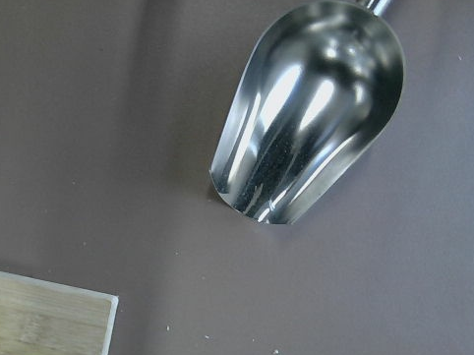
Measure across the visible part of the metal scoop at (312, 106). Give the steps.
Real span ≈ 9.5 cm
Opposite edges: (242, 75), (378, 135)
Apparent span = √((378 − 242)² + (135 − 75)²) = 149 px
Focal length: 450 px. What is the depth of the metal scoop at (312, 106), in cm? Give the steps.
Depth = focal length × real span / apparent span = 450 × 9.5 / 149 = 28.7 cm
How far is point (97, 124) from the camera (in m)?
0.327
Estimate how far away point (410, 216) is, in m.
0.327
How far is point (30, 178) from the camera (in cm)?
32.9
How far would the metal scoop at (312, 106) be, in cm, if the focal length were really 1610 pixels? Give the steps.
Depth = focal length × real span / apparent span = 1610 × 9.5 / 149 = 102.7 cm
